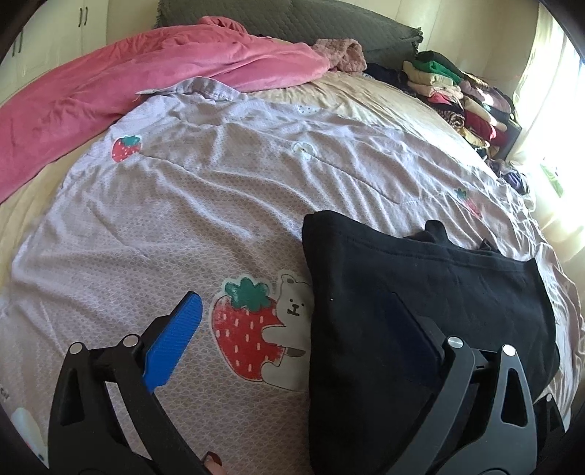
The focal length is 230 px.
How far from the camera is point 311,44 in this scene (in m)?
1.235

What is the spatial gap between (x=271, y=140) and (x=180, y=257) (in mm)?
182

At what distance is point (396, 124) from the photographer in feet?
1.830

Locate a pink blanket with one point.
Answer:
[121,84]

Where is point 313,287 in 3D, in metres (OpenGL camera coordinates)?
(0.015, -0.038, -0.151)

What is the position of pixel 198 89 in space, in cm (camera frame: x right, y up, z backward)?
(-20.5, 31.5, -39.0)

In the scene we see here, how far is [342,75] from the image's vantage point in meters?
1.038

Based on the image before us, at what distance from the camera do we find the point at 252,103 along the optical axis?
37.1 centimetres

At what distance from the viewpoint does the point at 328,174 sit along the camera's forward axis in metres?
0.252

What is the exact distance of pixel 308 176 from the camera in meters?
0.243

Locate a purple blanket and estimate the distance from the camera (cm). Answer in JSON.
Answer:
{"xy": [190, 205], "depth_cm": 19.2}

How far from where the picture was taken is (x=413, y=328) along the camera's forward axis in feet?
0.250

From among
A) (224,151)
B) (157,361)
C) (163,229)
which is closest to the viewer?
(157,361)

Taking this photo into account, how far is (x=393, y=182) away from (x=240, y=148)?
0.203 meters

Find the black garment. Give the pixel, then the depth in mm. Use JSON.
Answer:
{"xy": [413, 292], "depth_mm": 165}

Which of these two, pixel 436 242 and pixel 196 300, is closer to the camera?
pixel 196 300

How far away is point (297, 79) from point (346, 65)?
0.800m

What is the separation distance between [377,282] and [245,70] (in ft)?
2.022

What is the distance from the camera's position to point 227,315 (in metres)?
0.141

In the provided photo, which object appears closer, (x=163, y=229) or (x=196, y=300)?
(x=196, y=300)
